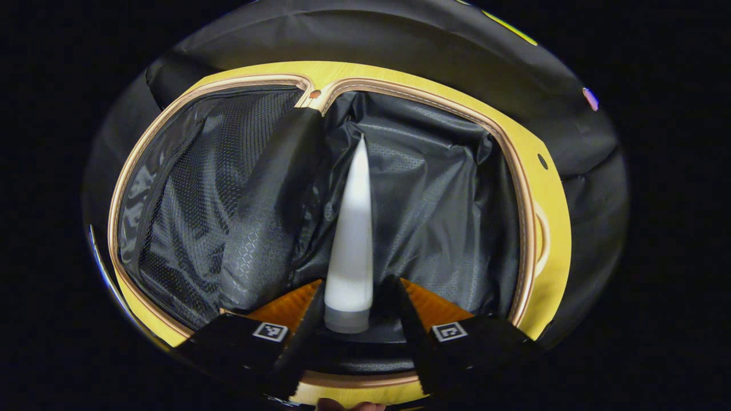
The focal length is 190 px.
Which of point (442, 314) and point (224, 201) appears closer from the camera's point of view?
point (442, 314)

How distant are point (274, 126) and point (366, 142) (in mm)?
100

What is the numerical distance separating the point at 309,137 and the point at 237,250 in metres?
0.101

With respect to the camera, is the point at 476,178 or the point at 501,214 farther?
the point at 476,178

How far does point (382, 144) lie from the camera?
0.195m

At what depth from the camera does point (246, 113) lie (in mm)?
133

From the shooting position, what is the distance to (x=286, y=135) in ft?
0.380

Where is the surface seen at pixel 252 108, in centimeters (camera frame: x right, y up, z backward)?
(-11.6, 11.9, -13.5)

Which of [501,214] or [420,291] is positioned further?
[501,214]

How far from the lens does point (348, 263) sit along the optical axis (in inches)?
5.07

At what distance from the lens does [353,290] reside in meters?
0.118

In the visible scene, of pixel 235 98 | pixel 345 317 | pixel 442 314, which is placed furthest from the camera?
pixel 235 98

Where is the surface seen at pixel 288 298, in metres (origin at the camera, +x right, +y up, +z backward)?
(-0.049, -0.065, -0.098)

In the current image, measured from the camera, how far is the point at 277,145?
113 millimetres

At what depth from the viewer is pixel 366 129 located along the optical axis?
19.6 cm

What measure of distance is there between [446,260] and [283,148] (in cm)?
18.2

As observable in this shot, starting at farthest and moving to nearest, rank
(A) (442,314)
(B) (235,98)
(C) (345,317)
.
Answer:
(B) (235,98), (C) (345,317), (A) (442,314)

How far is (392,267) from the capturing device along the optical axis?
158mm

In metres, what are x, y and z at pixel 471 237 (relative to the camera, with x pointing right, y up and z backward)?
(0.116, -0.035, -0.173)

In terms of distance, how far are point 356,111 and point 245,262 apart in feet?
0.640

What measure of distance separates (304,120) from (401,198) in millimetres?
122

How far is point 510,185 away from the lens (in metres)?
0.149

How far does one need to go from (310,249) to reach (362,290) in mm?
56
